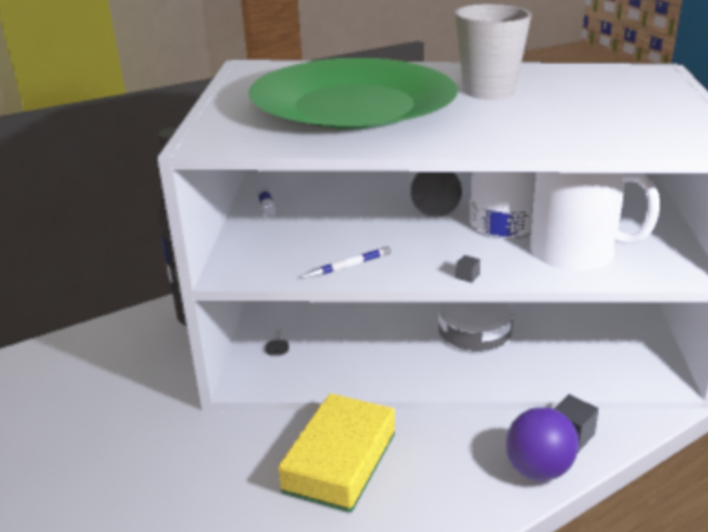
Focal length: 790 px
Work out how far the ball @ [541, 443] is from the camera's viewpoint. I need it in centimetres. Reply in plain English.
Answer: The camera is 68.3 cm from the ball @ [541, 443].
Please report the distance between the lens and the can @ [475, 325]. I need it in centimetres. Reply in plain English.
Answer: 85.9 cm, roughly.
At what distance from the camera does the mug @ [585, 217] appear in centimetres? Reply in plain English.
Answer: About 73.1 cm.
